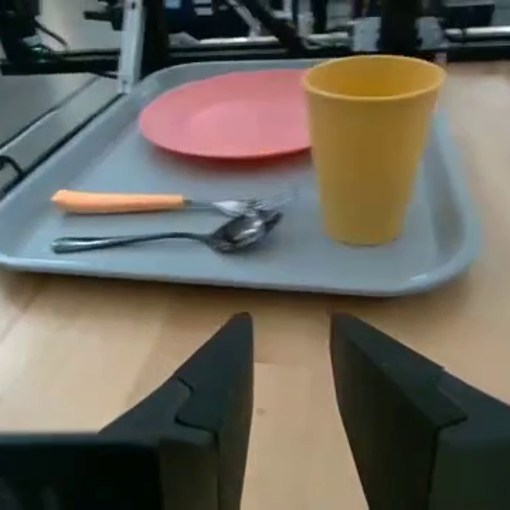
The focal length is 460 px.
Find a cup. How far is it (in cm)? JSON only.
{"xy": [352, 106], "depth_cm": 24.8}
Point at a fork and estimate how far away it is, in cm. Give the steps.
Pixel: (78, 203)
Endpoints: (53, 202), (283, 205)
Apparent span = √((283 − 53)² + (205 − 202)²) = 230 px
Real span ≈ 18.7 cm
Distance = focal length × real span ÷ apparent span = 460 × 18.7 ÷ 230 = 37.4 cm
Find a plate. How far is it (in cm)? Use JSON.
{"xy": [233, 115], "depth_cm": 52.0}
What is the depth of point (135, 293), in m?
0.301
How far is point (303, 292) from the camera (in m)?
0.289
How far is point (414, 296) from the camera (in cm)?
27.7
